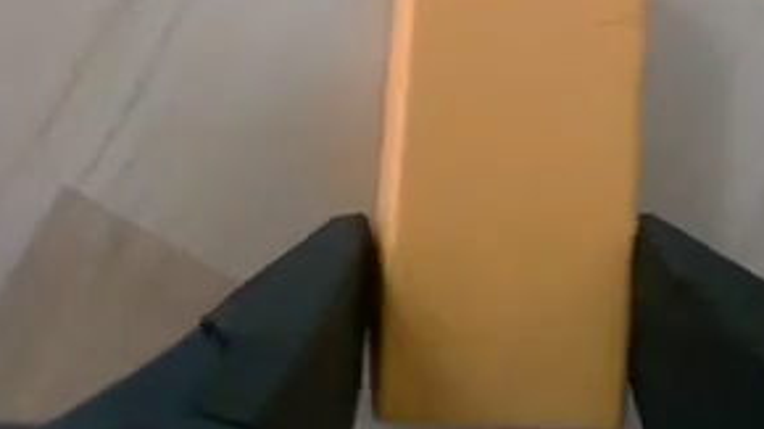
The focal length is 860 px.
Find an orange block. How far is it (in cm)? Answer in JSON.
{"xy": [509, 169], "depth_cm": 9.2}
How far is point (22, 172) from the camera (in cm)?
9.3
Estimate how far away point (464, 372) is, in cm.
9.0
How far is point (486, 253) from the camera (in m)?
0.09
